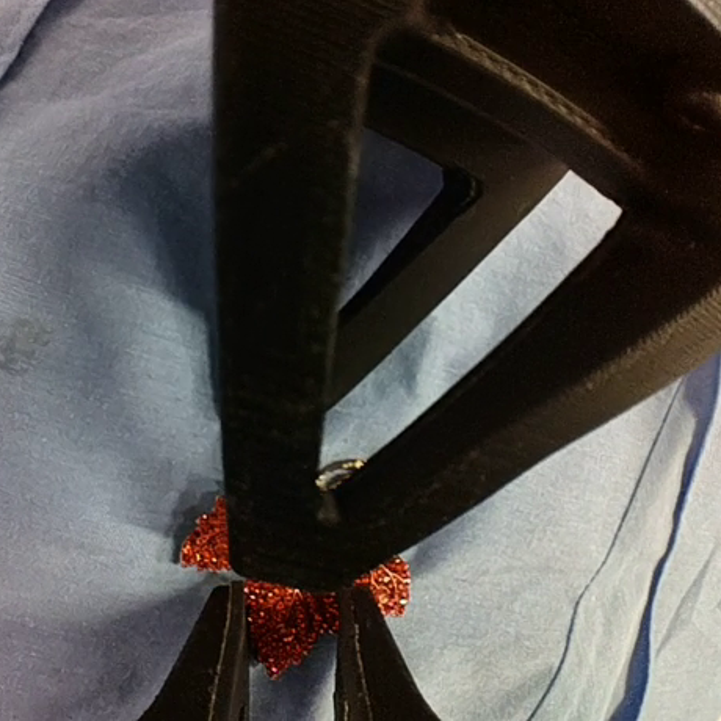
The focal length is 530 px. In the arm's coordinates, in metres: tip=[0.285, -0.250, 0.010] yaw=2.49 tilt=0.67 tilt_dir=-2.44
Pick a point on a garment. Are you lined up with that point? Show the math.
Garment: pixel (13, 434)
Going straight down, the gripper lands at: (287, 611)
Offset right in the image ≈ -0.051 m
Offset up in the image ≈ 0.033 m
Image right, in the arm's axes = (cos(yaw), sin(yaw)) = (cos(2.49), sin(2.49)) = (-0.795, 0.606)
Image up, in the arm's axes = (-sin(yaw), cos(yaw)) = (-0.606, -0.795)
Move = offset right × image right + offset up × image up = -0.051 × (-0.795, 0.606) + 0.033 × (-0.606, -0.795) = (0.021, -0.057) m
Goal = tip + move = (0.285, -0.250) + (0.021, -0.057) = (0.306, -0.307) m
Length of the move = √(0.021² + (-0.057)²) = 0.061 m
Lined up (within 0.02 m)? 0.061 ≥ 0.02, so no
